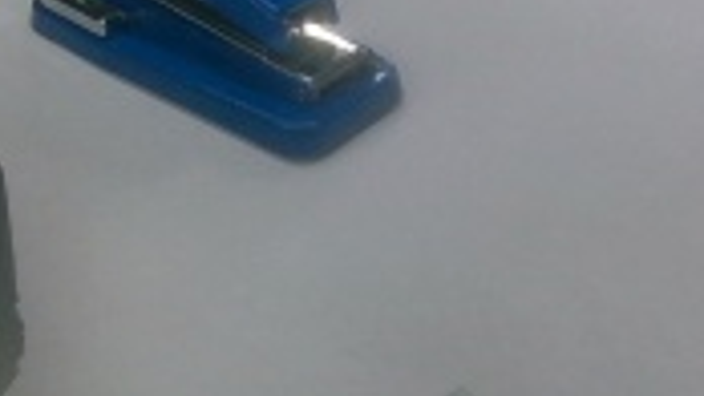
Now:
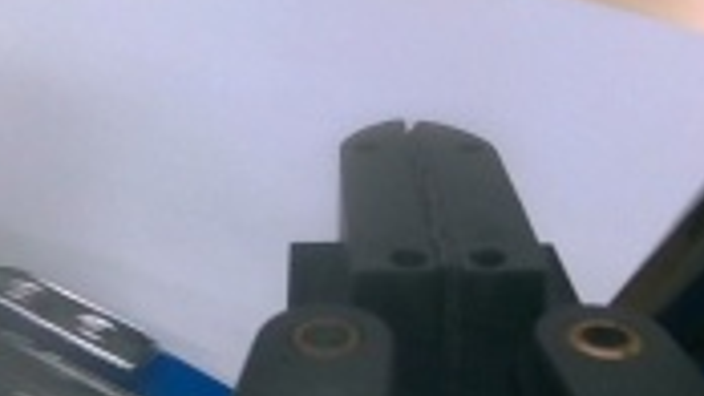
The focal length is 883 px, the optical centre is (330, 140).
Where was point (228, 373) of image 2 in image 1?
hidden
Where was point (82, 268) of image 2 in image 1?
out of view
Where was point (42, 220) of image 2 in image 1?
out of view
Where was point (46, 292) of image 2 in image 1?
out of view
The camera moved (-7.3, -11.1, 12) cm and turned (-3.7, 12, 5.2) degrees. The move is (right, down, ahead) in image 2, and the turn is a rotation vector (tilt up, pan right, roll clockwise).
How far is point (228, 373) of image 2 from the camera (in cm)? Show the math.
Same point in image 1: hidden, so can't triangulate
Estimated depth ≈ 18.3 cm
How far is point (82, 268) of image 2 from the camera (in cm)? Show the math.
Same point in image 1: out of view, so can't triangulate
Estimated depth ≈ 20.3 cm
